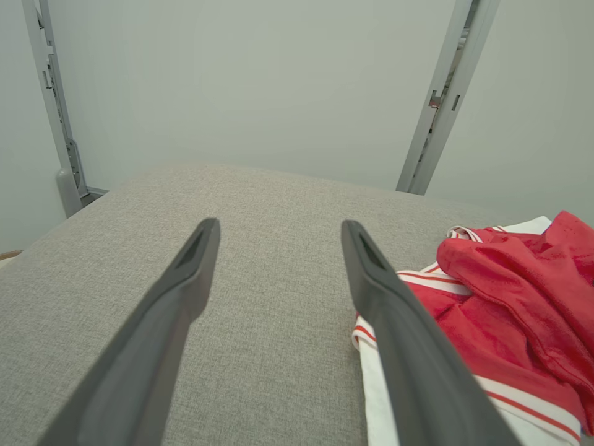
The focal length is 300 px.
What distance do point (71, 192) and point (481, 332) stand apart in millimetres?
840

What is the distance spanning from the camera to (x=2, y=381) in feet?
0.595

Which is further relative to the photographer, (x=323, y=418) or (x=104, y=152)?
(x=104, y=152)

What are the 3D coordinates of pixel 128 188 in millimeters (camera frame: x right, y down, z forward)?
(-247, -51, 420)

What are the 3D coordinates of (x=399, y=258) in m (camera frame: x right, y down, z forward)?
(0.109, 0.038, 0.336)

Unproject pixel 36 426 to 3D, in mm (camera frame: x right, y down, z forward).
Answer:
(-161, 127, 168)

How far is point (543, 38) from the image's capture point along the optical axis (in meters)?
0.627

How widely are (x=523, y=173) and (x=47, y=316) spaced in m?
0.954

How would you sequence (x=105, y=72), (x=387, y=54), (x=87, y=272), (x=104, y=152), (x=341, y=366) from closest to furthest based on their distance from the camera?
(x=341, y=366)
(x=87, y=272)
(x=387, y=54)
(x=105, y=72)
(x=104, y=152)

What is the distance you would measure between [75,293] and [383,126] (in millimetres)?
710

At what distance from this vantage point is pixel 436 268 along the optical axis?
308 mm

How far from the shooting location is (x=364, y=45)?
2.176 feet

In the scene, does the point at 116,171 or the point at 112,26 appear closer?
the point at 112,26

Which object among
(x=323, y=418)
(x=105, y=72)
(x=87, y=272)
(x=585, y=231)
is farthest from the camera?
(x=105, y=72)

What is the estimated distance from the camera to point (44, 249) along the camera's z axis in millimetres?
292

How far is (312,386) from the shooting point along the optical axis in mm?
214

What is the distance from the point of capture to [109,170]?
0.892 meters

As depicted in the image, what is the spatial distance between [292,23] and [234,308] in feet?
2.140

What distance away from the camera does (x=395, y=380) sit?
0.069 meters

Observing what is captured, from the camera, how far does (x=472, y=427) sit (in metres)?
0.053

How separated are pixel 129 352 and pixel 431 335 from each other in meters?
0.064

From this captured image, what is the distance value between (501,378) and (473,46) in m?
0.686

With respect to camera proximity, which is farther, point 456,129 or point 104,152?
point 104,152
